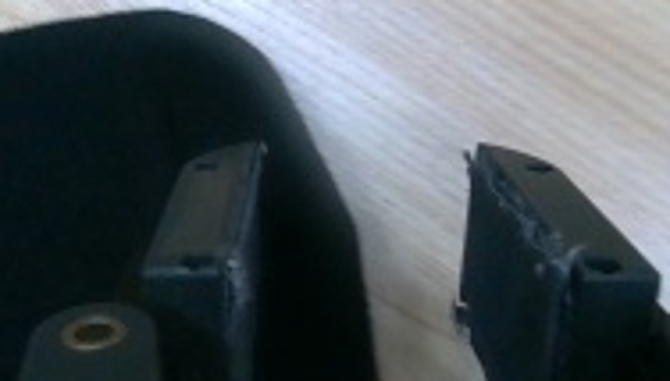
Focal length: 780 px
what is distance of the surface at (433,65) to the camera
0.135 m
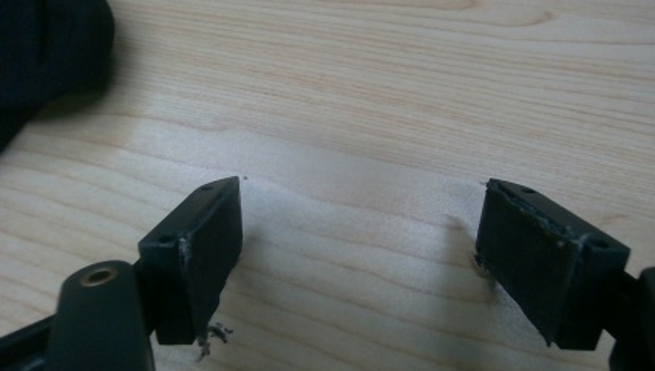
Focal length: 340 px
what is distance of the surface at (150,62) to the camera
0.139 m
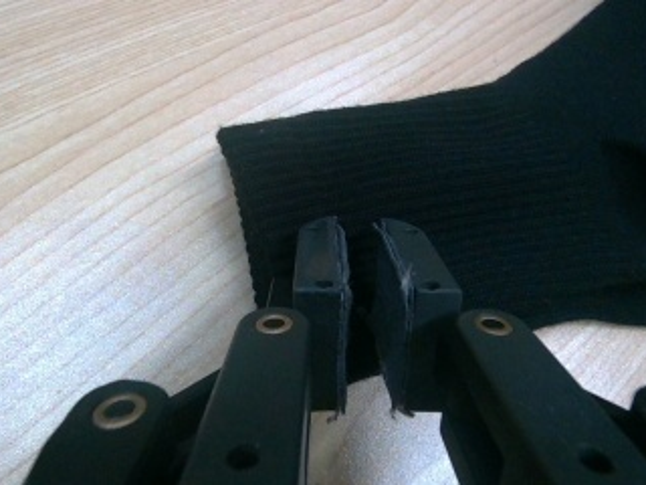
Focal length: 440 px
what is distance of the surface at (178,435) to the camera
0.062 m
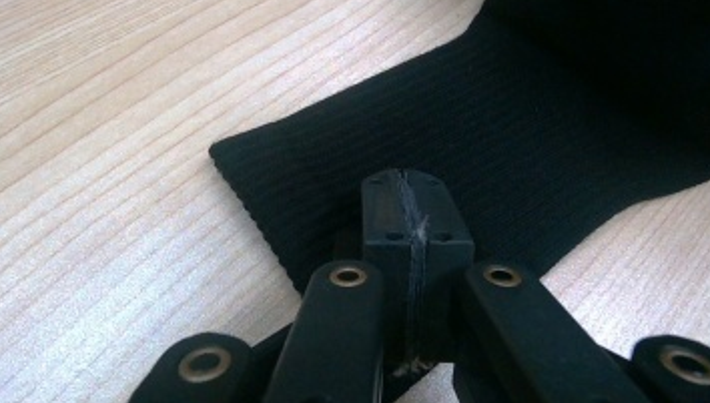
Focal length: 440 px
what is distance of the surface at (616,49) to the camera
0.132 m
